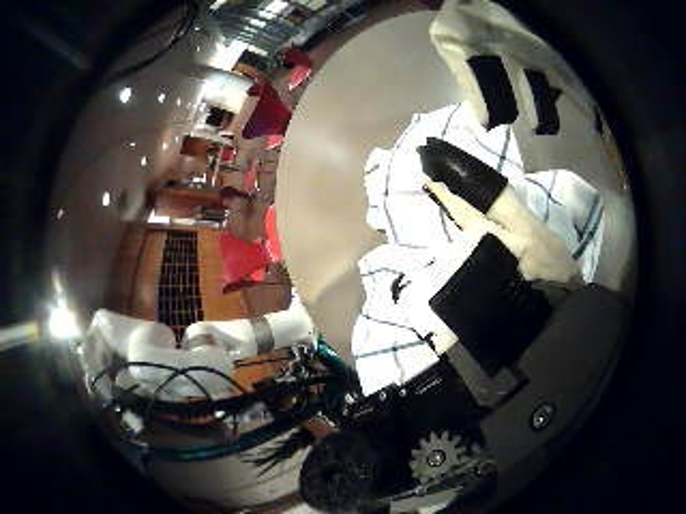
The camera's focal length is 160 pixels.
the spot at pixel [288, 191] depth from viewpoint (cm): 41.5
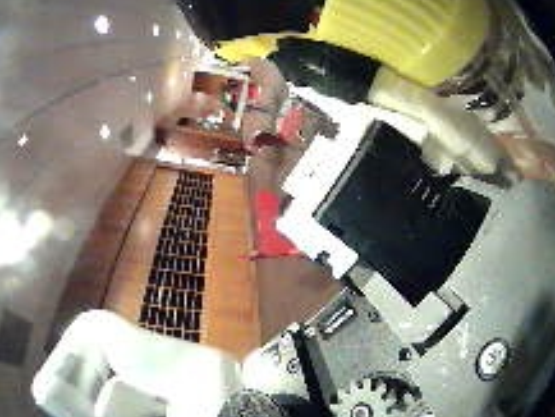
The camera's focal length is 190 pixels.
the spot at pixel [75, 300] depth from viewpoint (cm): 157.1
